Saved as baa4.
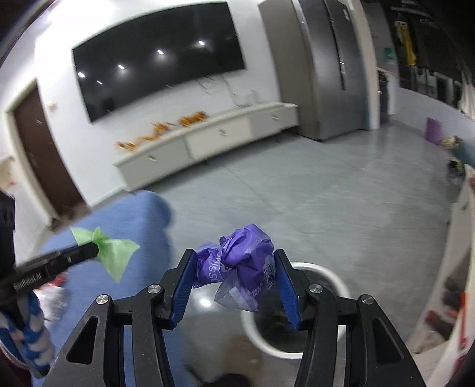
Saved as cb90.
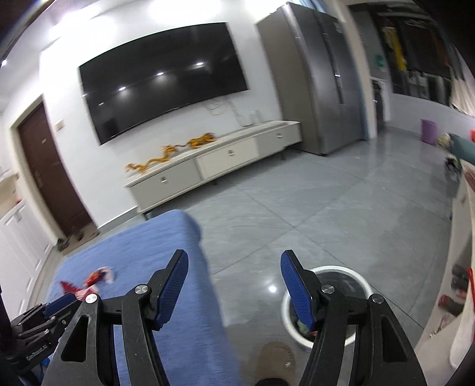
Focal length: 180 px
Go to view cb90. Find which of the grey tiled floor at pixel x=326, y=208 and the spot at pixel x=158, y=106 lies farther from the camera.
The spot at pixel x=158, y=106.
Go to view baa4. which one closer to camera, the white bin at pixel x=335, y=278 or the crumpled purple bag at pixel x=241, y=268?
The crumpled purple bag.
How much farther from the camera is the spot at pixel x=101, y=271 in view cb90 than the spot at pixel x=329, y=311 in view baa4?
0.280 m.
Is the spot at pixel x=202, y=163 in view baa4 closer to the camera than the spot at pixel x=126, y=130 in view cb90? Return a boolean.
False
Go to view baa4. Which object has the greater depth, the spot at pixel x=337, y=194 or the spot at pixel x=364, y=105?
The spot at pixel x=364, y=105.
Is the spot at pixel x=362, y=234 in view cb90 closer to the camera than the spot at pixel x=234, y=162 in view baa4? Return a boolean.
True
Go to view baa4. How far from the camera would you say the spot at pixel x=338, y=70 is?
1.198 m.
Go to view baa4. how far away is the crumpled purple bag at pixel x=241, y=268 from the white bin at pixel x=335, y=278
0.393 m.
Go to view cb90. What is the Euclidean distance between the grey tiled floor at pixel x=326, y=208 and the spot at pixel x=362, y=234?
0.312 m.
